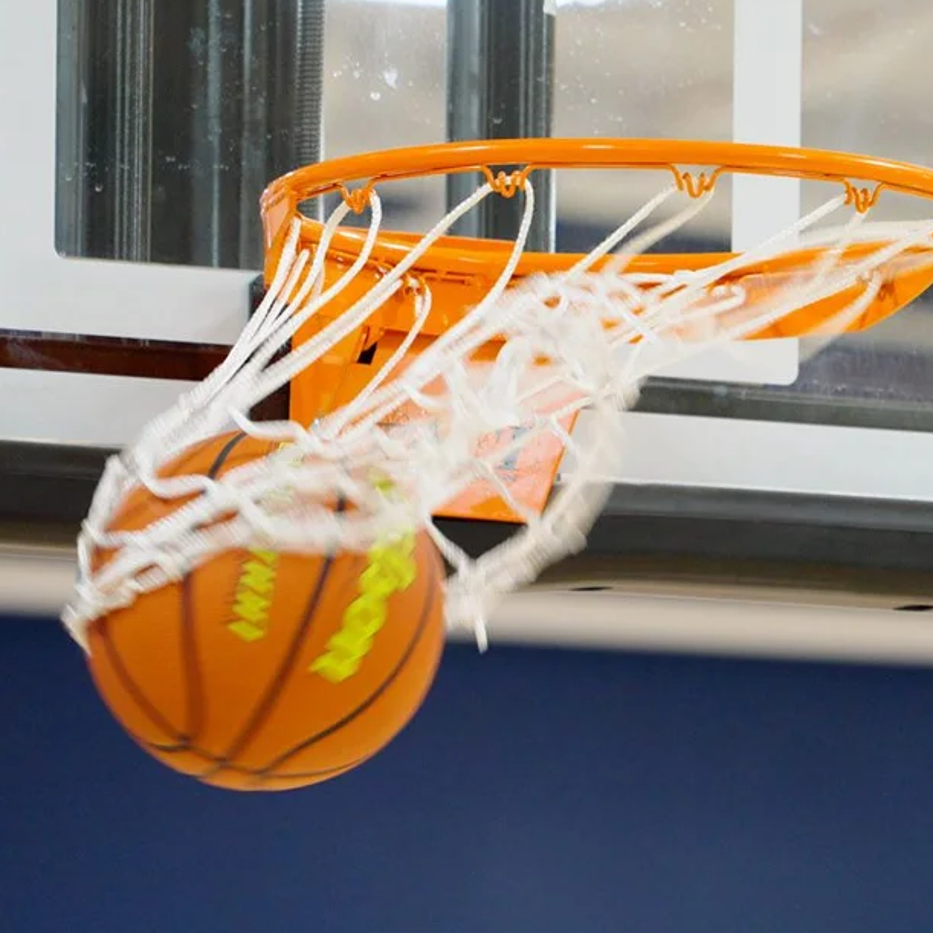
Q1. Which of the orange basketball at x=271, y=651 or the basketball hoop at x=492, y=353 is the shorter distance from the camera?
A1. orange basketball

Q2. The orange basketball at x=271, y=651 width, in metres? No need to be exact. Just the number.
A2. 0.2

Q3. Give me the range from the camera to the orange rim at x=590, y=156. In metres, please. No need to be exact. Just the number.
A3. 1.8

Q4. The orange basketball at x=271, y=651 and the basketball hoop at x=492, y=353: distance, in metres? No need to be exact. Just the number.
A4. 0.4

